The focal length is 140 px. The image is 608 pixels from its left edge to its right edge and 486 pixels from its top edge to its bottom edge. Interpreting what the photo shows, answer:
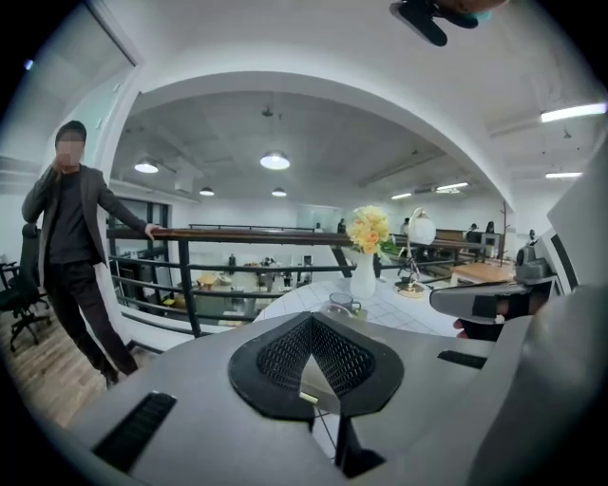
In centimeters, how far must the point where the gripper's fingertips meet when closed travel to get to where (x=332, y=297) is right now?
21.9

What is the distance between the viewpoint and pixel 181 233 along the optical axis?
70.8 centimetres

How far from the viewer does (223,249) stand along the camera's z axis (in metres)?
5.481

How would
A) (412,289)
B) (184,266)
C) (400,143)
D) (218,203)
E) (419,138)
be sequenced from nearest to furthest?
1. (412,289)
2. (184,266)
3. (419,138)
4. (400,143)
5. (218,203)

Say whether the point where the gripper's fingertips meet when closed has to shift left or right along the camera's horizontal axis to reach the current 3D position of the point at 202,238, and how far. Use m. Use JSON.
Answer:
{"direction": "left", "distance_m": 0.634}

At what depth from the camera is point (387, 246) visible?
0.450 meters

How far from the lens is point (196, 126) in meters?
2.208

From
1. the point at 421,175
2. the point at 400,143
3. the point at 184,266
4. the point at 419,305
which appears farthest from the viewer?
the point at 421,175

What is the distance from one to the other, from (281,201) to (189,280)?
518.4cm

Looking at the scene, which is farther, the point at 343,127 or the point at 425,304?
the point at 343,127

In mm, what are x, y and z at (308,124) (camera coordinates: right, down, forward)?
(-5, -2542, 2605)

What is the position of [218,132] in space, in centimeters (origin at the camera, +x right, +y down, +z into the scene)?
(-212.1, -261.7, 260.2)

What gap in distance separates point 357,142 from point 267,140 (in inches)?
90.11

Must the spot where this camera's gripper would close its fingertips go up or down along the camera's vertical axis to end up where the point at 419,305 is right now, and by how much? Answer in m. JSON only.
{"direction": "down", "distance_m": 0.193}

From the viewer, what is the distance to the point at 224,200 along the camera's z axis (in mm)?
5047

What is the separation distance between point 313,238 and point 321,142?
3.491 m

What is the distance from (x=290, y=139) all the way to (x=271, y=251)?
429.0cm

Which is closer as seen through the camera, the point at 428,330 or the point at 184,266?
the point at 428,330

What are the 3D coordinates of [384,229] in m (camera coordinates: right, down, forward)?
(0.238, -0.042, 0.423)

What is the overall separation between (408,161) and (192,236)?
5060 millimetres

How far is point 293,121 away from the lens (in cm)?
251.9

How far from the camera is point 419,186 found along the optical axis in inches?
178.94

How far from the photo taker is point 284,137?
306.1cm

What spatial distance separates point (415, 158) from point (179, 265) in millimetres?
5170

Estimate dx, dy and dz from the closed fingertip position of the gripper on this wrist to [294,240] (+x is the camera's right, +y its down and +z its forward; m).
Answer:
(-0.092, -0.064, 0.729)

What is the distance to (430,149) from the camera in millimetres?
2590

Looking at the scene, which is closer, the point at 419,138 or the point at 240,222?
the point at 419,138
